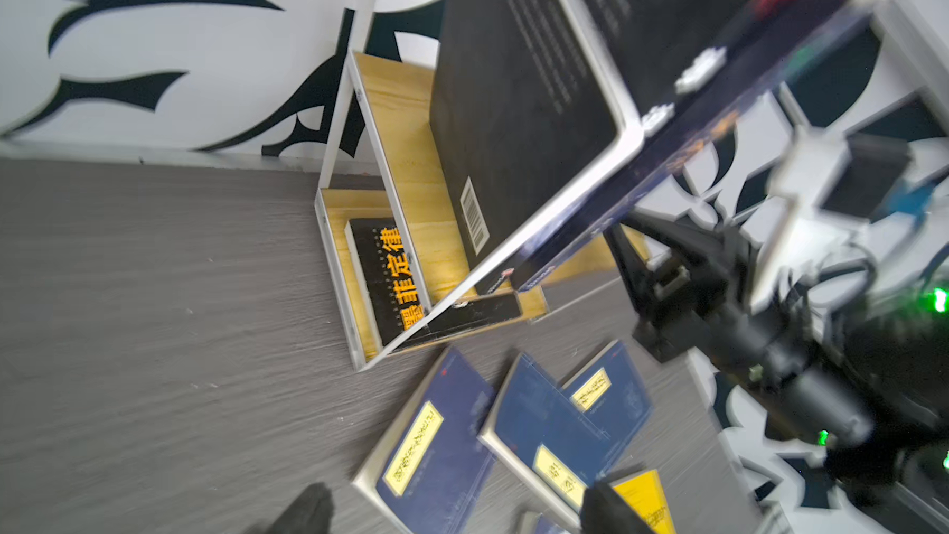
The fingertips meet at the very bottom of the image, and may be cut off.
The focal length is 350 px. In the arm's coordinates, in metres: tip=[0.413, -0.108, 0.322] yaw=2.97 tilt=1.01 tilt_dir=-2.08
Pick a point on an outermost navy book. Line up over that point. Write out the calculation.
Outermost navy book: at (422, 474)
Spot straight below the gripper: (300, 499)
Gap right in the picture ≈ 0.119 m
Gap up in the picture ≈ 0.022 m
Picture right, in the arm's axes = (cos(yaw), sin(yaw)) = (cos(2.97), sin(2.97)) = (-0.985, 0.171)
Picture up, in the arm's axes = (-sin(yaw), cos(yaw)) = (-0.171, -0.985)
Move = gap right × picture right + gap up × picture up = 0.119 × (-0.985, 0.171) + 0.022 × (-0.171, -0.985) = (-0.121, -0.001) m
Goal = tip + move = (0.413, -0.108) + (-0.121, -0.001) = (0.292, -0.109) m
Distance to move = √((-0.121)² + (-0.001)²) = 0.121 m
Lined up already (within 0.02 m)? 0.121 ≥ 0.02, so no
